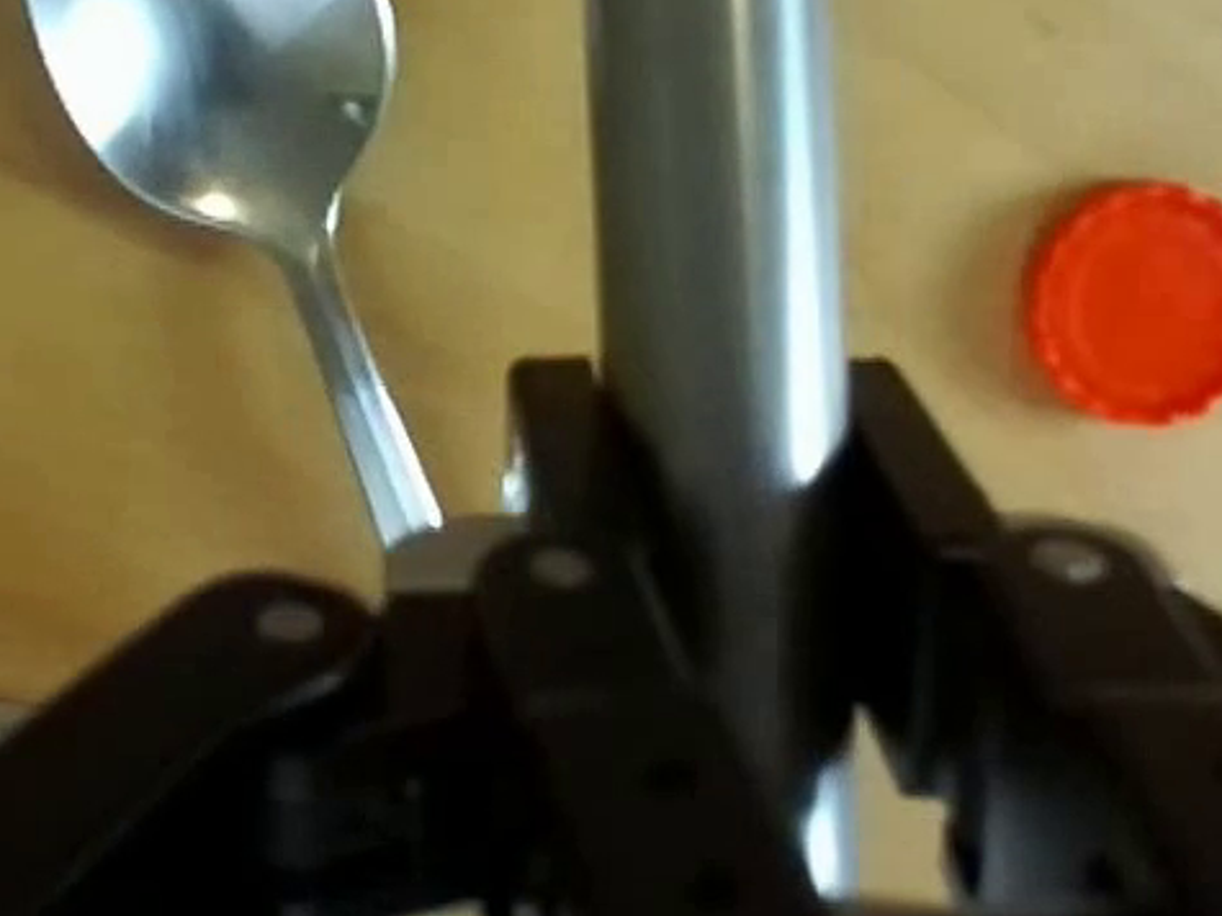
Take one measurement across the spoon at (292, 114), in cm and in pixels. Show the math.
Physical size ≈ 3.7 cm
Edges: (122, 186), (395, 72)
Size in pixels = √((395 − 122)² + (186 − 72)²) = 296 px
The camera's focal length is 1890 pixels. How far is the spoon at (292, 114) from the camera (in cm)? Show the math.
Depth = focal length × physical size ÷ size in pixels = 1890 × 3.7 ÷ 296 = 23.6 cm
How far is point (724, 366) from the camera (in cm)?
14.5
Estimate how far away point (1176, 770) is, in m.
0.098
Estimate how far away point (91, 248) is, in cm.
24.3
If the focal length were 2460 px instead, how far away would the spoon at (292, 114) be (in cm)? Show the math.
Depth = focal length × physical size ÷ size in pixels = 2460 × 3.7 ÷ 296 = 30.8 cm
